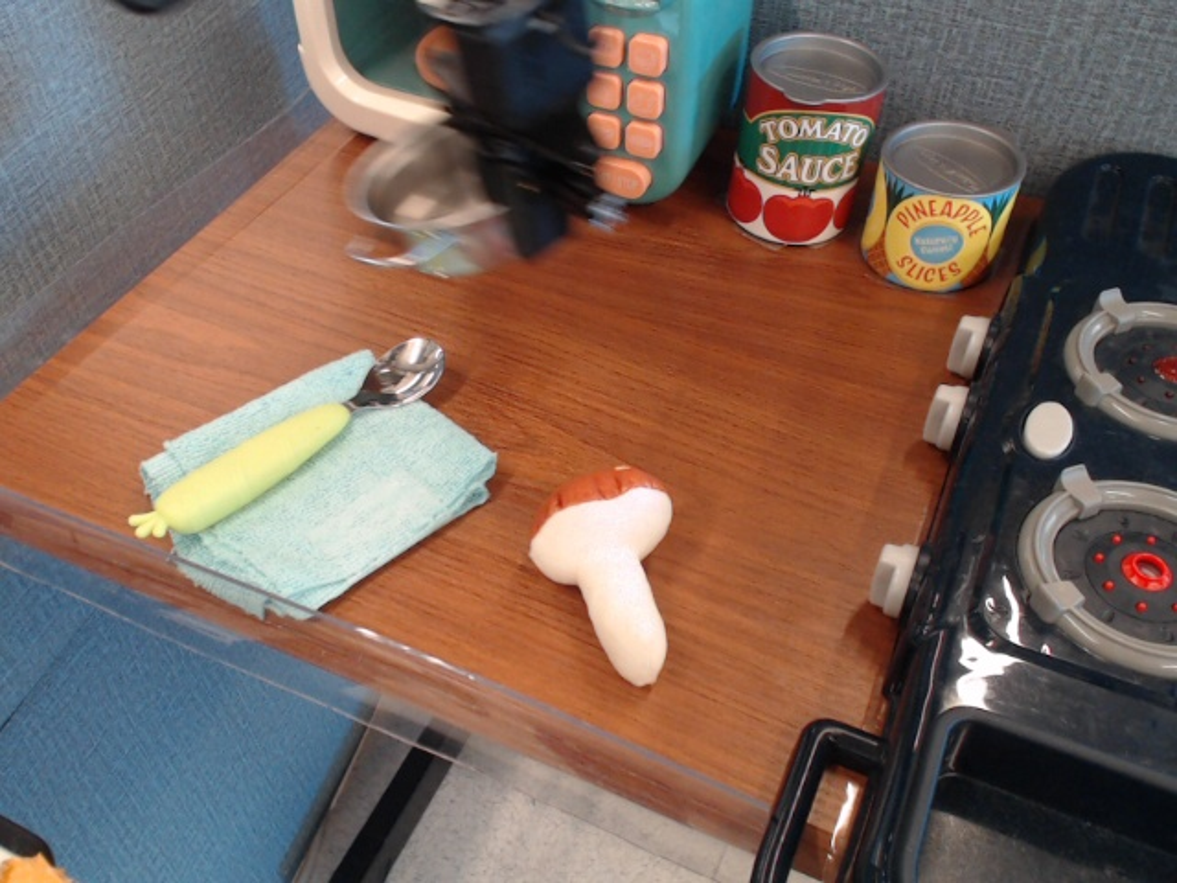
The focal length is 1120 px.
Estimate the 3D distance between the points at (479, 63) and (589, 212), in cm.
6.5
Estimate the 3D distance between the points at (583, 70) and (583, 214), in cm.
5.4
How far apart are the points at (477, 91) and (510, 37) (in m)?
0.04
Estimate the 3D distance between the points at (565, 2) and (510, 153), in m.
0.06
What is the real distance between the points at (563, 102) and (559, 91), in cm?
0.5
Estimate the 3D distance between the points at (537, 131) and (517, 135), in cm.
0.8
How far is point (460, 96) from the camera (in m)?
0.43
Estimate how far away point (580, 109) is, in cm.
41.9
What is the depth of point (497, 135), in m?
0.42
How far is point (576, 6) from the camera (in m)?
0.40
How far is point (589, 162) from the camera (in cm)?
39.9
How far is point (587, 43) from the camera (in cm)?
41.1
